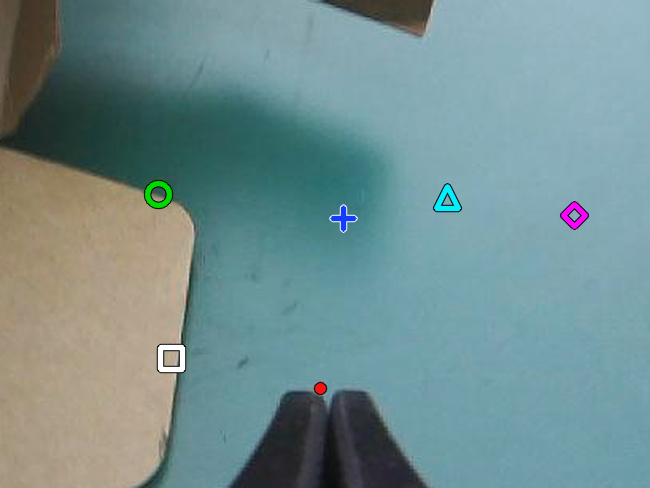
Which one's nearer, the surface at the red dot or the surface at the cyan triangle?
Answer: I'd say the surface at the red dot.
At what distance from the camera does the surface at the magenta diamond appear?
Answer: Estimated at 0.367m.
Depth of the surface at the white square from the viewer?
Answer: Its depth is about 0.297m.
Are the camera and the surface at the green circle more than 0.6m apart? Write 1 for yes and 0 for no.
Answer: 0
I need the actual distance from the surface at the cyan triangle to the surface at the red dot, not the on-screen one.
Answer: About 0.116m.
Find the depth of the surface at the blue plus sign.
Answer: Depth: 0.352m.
